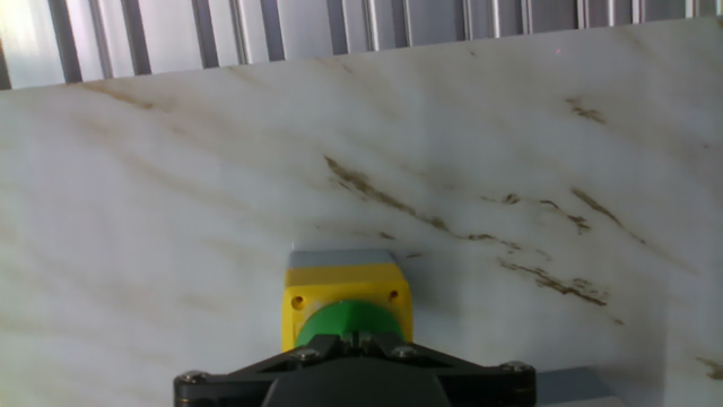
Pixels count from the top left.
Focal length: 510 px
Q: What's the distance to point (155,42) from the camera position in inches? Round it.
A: 12 inches.
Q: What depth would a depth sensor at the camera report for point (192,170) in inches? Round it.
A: 13 inches.
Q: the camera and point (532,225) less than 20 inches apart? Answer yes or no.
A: Yes.
